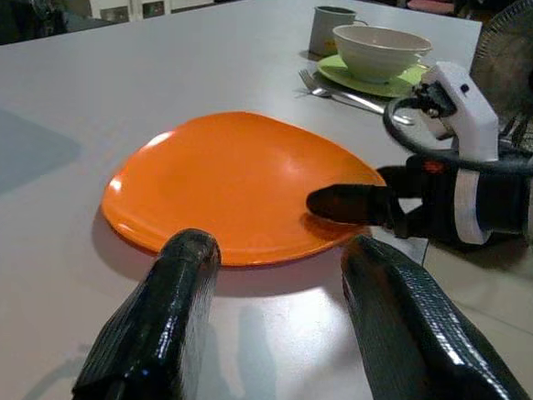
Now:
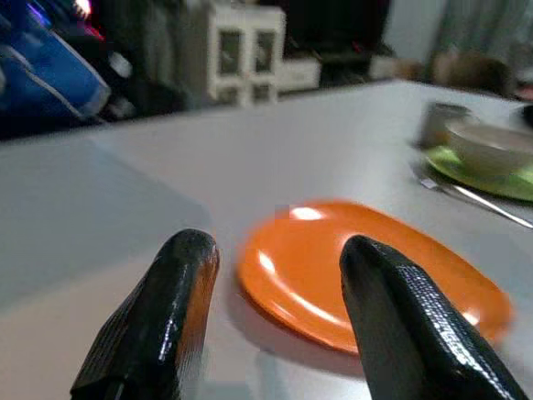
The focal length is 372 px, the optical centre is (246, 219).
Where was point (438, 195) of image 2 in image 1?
[326, 102]
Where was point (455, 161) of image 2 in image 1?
[342, 65]
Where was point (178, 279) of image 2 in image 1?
on the gripper
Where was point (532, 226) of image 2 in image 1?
[409, 122]
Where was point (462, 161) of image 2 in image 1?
[349, 66]
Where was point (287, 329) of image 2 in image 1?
hidden
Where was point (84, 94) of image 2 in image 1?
out of view
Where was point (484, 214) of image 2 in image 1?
[368, 115]
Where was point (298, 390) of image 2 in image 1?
hidden
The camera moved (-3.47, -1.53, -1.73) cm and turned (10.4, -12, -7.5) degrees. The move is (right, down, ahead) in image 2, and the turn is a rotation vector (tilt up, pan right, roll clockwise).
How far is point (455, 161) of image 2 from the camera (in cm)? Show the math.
Match in image 1: (342, 65)
Lens distortion: small
Corrected for the turn = (342, 65) rotated by (-10.4, 12, 7.5) degrees = (439, 149)
Disparity in x = 439 - 455 = -16 px
Pixels from centre = 439 - 246 = 193 px
Depth = (focal length * move right - pixels from centre * move ahead) / disparity = (372 * (-3.47) - 193 * (-1.73)) / (-16) = (-1290.84 - (-333.89)) / (-16) = -956.95 / (-16) = 59.8 cm
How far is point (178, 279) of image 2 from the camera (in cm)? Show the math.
Match in image 1: it moves with the camera, so can't triangulate
Depth ≈ 7.3 cm
